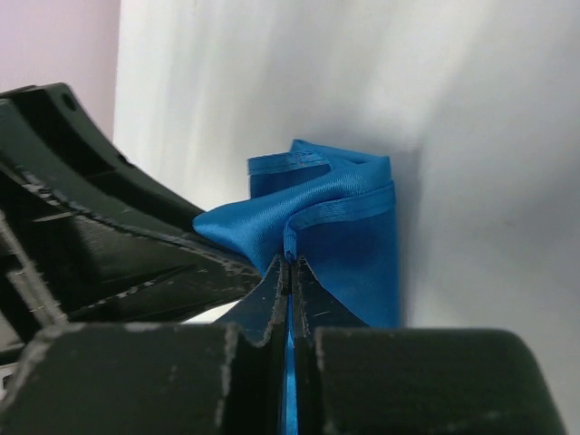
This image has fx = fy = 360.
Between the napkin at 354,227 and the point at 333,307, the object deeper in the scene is the napkin at 354,227.
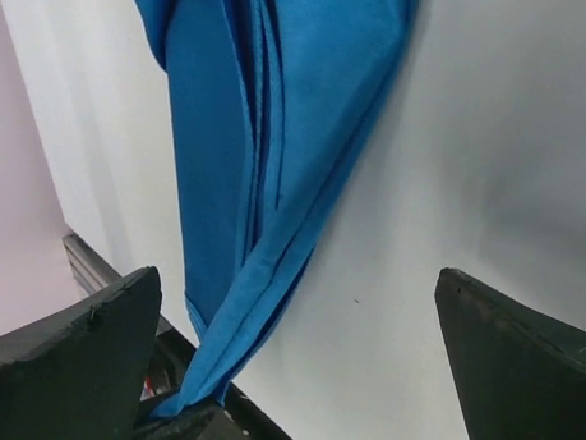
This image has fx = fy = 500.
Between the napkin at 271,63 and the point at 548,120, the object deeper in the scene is the napkin at 271,63.
